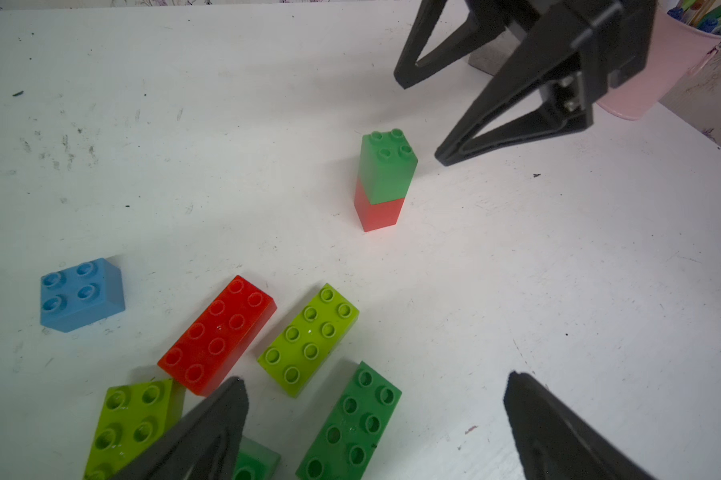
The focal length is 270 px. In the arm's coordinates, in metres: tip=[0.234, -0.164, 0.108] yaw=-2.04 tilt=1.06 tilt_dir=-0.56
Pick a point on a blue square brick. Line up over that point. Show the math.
Blue square brick: pixel (81, 295)
Going straight down, the gripper lands at: (360, 404)
Gap right in the picture ≈ -0.174 m
Gap up in the picture ≈ 0.053 m
Picture right, in the arm's axes = (cos(yaw), sin(yaw)) = (cos(-2.04), sin(-2.04)) = (-0.452, -0.892)
Picture up, in the arm's axes = (-sin(yaw), cos(yaw)) = (0.892, -0.452)
Move = gap right × picture right + gap up × picture up = -0.174 × (-0.452, -0.892) + 0.053 × (0.892, -0.452) = (0.126, 0.131) m
Target = tip + move = (0.234, -0.164) + (0.126, 0.131) = (0.360, -0.033) m
Length of the move = √(0.126² + 0.131²) = 0.182 m
Lined up already (within 0.02 m)? 0.182 ≥ 0.02, so no
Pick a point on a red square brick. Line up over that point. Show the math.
Red square brick: pixel (379, 215)
Going straight down, the gripper lands at: (360, 404)
Gap right in the picture ≈ 0.011 m
Gap up in the picture ≈ 0.131 m
Picture right, in the arm's axes = (cos(yaw), sin(yaw)) = (cos(-2.04), sin(-2.04)) = (-0.452, -0.892)
Picture up, in the arm's axes = (-sin(yaw), cos(yaw)) = (0.892, -0.452)
Move = gap right × picture right + gap up × picture up = 0.011 × (-0.452, -0.892) + 0.131 × (0.892, -0.452) = (0.112, -0.069) m
Target = tip + move = (0.234, -0.164) + (0.112, -0.069) = (0.346, -0.233) m
Length of the move = √(0.112² + (-0.069)²) = 0.132 m
Lined up already (within 0.02 m)? 0.132 ≥ 0.02, so no
